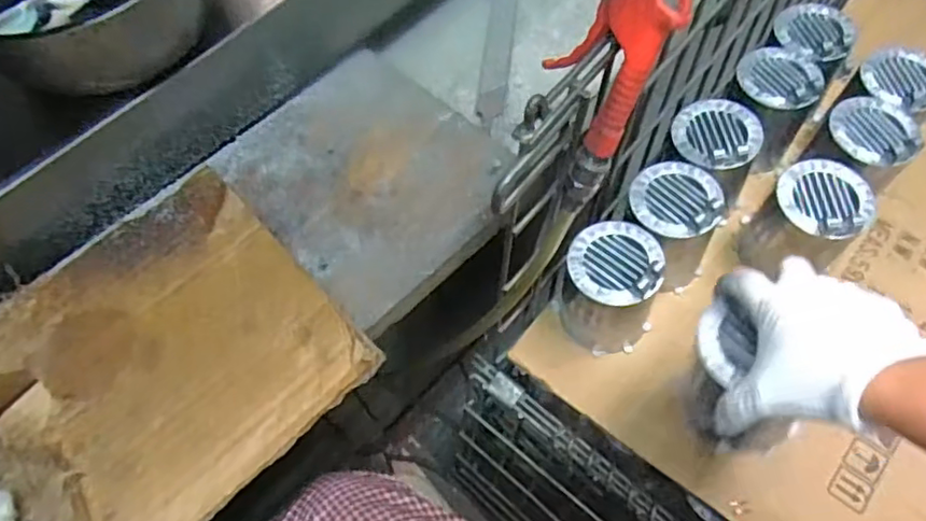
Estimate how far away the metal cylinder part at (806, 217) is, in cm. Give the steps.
Endpoints: (849, 167), (770, 277)
True size ≈ 13.6 cm
Size in pixels = √((849 − 770)² + (277 − 167)²) = 135 px
Focal length ≈ 640 px
Depth = focal length × true size ÷ size in pixels = 640 × 13.6 ÷ 135 = 64.5 cm
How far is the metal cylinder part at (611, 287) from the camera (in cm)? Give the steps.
Endpoints: (609, 220), (609, 354)
True size ≈ 13.1 cm
Size in pixels = 354 − 220 = 134 px
Depth = focal length × true size ÷ size in pixels = 640 × 13.1 ÷ 134 = 62.6 cm
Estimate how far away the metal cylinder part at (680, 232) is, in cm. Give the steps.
Endpoints: (676, 161), (676, 289)
True size ≈ 13.1 cm
Size in pixels = 289 − 161 = 128 px
Depth = focal length × true size ÷ size in pixels = 640 × 13.1 ÷ 128 = 65.5 cm
